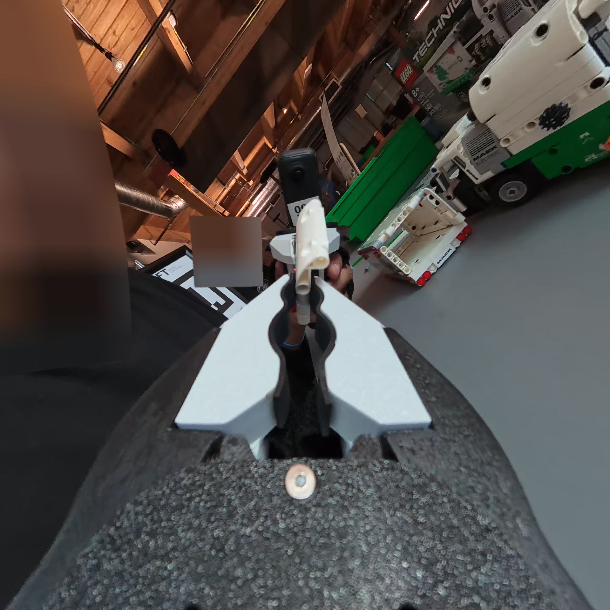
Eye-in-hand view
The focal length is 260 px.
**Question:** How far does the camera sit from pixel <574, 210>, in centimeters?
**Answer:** Its depth is about 16.7 centimeters.

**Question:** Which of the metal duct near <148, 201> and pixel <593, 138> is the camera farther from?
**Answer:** I think the metal duct near <148, 201>.

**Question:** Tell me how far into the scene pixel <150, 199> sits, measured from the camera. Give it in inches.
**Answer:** The camera is 132.4 inches from pixel <150, 199>.

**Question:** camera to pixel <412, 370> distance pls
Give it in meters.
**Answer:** Estimated at 0.078 meters.

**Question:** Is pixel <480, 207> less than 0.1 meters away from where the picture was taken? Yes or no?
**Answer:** No

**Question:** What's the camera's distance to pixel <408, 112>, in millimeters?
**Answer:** 4494 millimeters or so.

